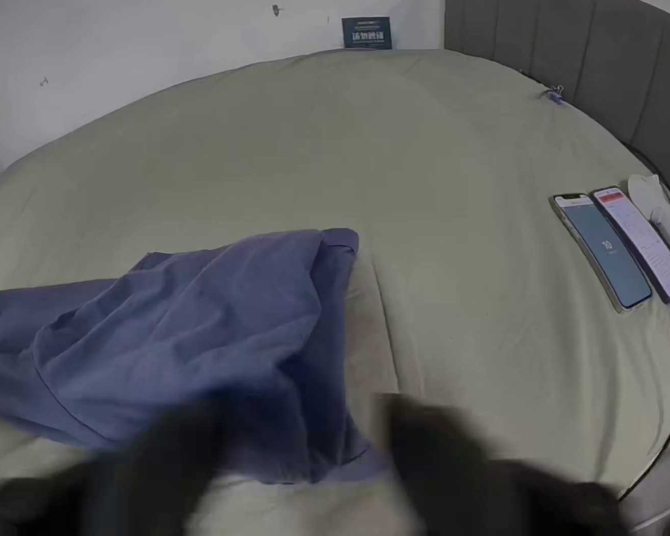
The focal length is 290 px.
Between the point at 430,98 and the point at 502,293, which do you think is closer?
the point at 502,293

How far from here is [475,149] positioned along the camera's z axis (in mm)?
308

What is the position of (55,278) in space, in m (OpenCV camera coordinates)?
(-0.318, 0.012, 0.224)

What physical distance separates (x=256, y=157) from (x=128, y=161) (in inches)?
9.86

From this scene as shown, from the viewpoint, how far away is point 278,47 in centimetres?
80.2

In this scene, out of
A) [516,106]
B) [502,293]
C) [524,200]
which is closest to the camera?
[502,293]

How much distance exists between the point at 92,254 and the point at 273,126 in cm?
29.4

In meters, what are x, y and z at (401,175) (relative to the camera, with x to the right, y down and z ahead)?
(0.070, -0.095, 0.283)

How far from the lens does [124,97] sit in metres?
0.762

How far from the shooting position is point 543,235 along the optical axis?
0.225 meters

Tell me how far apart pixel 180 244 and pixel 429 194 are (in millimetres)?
240

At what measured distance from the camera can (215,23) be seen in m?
0.683

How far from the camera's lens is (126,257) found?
238 millimetres

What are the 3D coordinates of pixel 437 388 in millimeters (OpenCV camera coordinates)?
(64, 74, 162)

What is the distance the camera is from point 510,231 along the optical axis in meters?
0.231

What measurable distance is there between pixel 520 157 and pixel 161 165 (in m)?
0.477

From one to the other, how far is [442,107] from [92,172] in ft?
1.987

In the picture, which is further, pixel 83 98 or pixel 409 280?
pixel 83 98

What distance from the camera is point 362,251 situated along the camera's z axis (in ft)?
0.747

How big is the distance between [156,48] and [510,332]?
120.7 centimetres

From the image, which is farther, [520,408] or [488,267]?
[488,267]

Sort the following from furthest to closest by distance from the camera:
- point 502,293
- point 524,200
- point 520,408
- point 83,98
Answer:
point 83,98 > point 524,200 > point 502,293 > point 520,408

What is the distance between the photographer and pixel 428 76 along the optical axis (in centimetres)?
49.5
